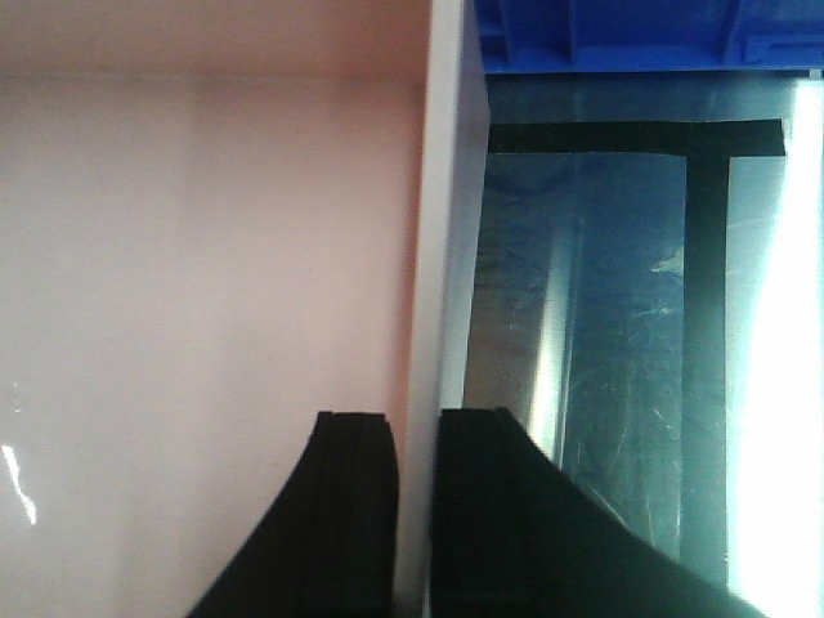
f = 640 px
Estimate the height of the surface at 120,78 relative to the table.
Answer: 0.133m
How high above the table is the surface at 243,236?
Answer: 0.113m
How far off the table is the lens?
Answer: 0.276m
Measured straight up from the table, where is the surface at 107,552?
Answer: 0.090m
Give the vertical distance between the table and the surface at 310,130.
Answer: 0.121m
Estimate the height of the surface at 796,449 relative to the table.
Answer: 0.000m
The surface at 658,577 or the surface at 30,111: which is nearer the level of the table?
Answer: the surface at 30,111
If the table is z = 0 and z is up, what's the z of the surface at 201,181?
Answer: 0.120m
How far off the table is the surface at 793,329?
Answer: 0.000m
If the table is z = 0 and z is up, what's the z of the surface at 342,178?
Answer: 0.115m
